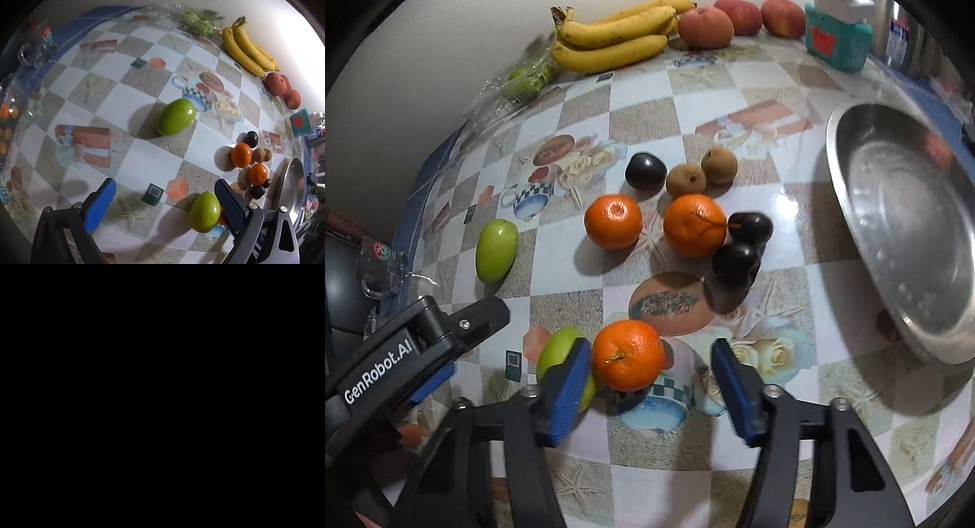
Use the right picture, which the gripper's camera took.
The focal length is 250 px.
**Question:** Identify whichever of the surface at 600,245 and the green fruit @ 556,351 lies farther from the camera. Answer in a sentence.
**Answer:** Measured from the camera, the farther of the surface at 600,245 and the green fruit @ 556,351 is the surface at 600,245.

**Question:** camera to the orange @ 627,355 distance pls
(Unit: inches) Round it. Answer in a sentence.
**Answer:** The orange @ 627,355 appears at a camera distance of 5 inches.

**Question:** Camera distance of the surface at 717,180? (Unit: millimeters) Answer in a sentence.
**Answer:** The depth of the surface at 717,180 is 155 millimeters.

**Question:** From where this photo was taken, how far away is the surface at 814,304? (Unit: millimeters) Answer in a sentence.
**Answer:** The surface at 814,304 sits 132 millimeters from the camera.

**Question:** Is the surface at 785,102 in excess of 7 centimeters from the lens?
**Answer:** Yes

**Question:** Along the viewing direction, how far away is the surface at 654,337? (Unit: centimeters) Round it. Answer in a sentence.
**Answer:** From the lens, the surface at 654,337 is about 14 centimeters away.

